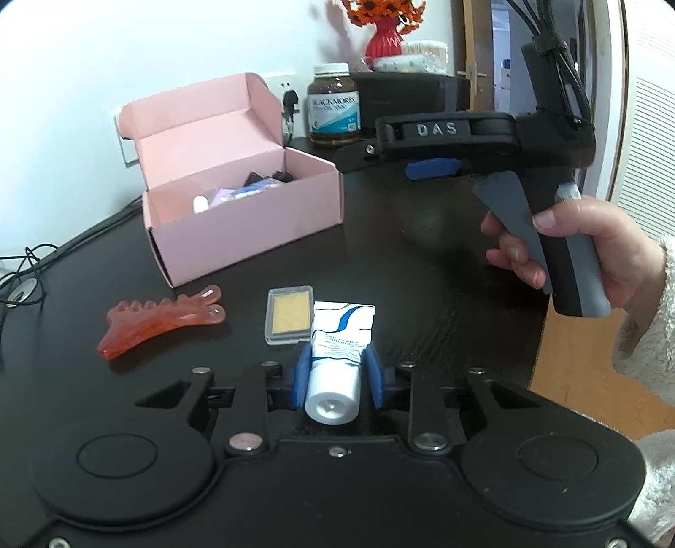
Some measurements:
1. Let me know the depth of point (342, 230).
29.9 cm
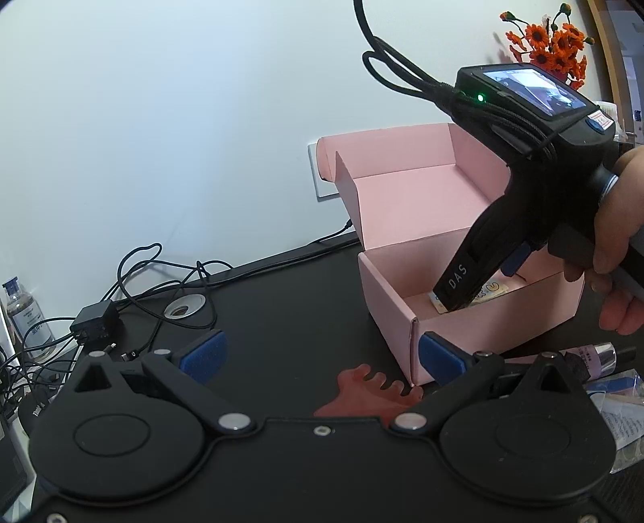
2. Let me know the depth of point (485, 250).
14.8 cm
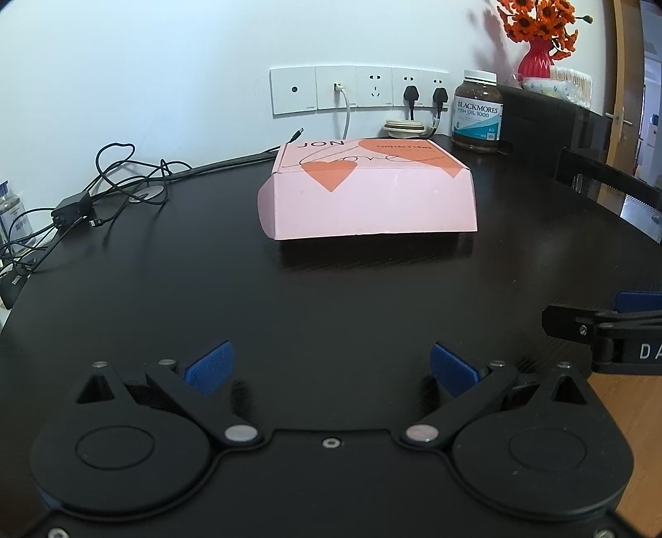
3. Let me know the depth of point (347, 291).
21.6 cm
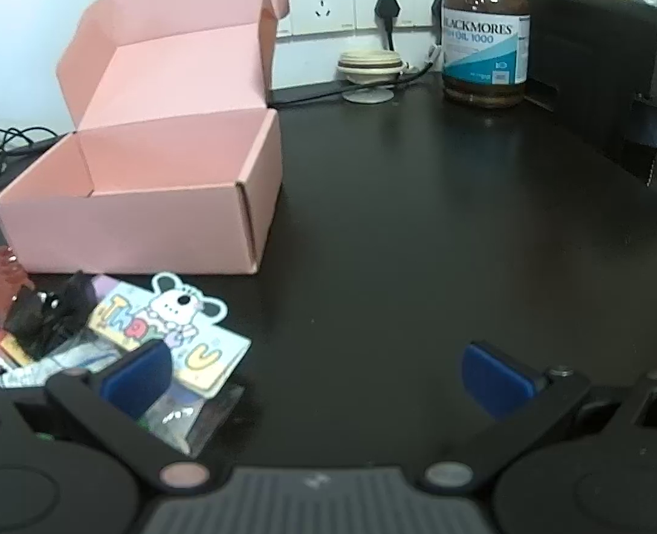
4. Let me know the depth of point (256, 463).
16.2 cm
